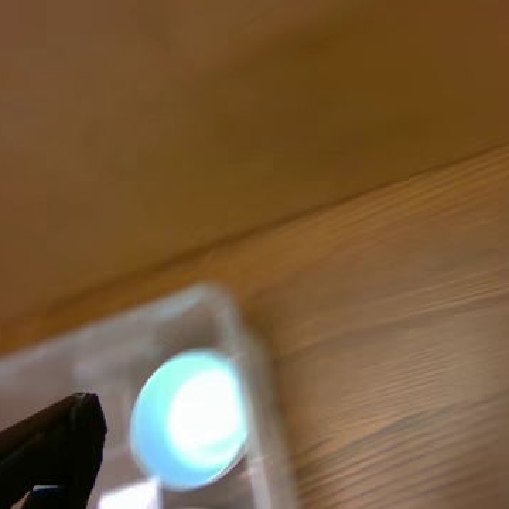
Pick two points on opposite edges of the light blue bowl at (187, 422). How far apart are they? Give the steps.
Actual size ≈ 11.2 cm
Edges: (131, 428), (245, 411)
Size in the image = √((245 − 131)² + (428 − 411)²) = 115 px
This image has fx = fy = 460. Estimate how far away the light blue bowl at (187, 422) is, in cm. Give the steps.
Distance = focal length × actual size / size in the image = 460 × 11.2 / 115 = 44.8 cm
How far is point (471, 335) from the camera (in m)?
0.464
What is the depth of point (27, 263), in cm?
51.6
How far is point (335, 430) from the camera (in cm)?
46.3
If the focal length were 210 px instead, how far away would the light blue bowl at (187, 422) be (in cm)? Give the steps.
Distance = focal length × actual size / size in the image = 210 × 11.2 / 115 = 20.5 cm
